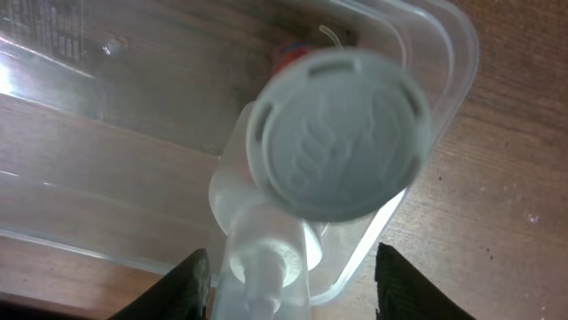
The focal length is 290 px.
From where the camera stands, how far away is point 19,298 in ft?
0.970

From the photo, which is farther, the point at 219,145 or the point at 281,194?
the point at 219,145

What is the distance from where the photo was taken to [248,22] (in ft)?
0.569

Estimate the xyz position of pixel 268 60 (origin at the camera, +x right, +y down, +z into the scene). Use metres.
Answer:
(-0.008, -0.063, 0.183)

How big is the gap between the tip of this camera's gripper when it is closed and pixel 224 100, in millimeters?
131

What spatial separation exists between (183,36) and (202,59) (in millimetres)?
17

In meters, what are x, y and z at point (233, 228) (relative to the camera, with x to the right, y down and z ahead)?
(-0.018, 0.026, 0.107)

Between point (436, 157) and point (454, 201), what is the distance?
4.5cm

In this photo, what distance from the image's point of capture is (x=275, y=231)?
0.100m

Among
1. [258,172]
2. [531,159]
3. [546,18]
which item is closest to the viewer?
[258,172]

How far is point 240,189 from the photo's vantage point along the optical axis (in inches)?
4.32

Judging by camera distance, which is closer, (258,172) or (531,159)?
(258,172)

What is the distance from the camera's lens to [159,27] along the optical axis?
0.577ft

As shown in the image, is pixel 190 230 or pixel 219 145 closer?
pixel 219 145

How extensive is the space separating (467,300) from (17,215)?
419mm

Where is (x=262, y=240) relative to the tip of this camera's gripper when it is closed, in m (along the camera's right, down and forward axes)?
(-0.006, -0.007, 0.003)

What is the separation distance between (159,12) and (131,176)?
12.3 cm

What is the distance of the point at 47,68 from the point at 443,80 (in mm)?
260

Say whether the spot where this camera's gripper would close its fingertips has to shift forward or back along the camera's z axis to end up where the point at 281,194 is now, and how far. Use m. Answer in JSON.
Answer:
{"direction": "back", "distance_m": 0.036}

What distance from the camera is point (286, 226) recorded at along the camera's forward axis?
0.104 metres

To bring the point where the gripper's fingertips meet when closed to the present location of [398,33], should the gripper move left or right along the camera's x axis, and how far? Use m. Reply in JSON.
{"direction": "right", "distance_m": 0.071}

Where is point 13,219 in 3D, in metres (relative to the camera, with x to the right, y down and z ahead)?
(-0.233, 0.052, 0.248)

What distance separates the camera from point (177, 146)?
21.2 cm

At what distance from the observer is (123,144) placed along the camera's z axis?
0.212 metres

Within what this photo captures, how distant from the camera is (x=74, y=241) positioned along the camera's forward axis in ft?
0.847

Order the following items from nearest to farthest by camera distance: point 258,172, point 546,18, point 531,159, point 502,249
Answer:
point 258,172 → point 546,18 → point 531,159 → point 502,249

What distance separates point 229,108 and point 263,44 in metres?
0.048
